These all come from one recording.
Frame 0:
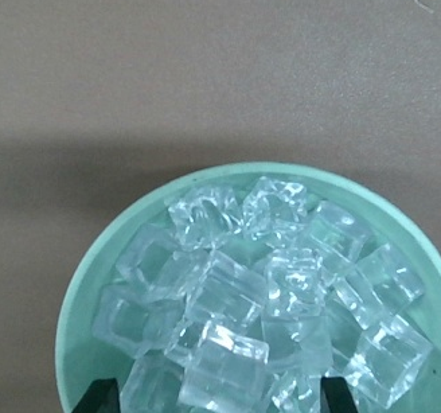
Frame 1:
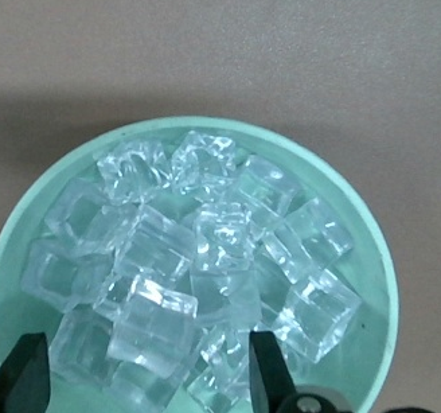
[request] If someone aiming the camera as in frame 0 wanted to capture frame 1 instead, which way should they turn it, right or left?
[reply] Right
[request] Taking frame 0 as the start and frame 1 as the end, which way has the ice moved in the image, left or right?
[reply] Left
